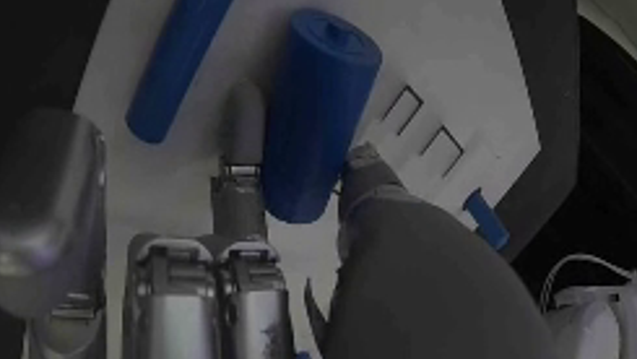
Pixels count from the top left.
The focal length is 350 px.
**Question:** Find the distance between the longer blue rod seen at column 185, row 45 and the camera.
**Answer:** It's 9.0 centimeters away.

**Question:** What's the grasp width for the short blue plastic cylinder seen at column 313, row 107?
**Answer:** It's about 3.2 centimeters across.

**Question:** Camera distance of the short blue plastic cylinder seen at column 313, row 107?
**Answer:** The short blue plastic cylinder seen at column 313, row 107 sits about 11.2 centimeters away.

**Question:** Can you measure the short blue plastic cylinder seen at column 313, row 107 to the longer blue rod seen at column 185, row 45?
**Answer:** About 4.3 centimeters.

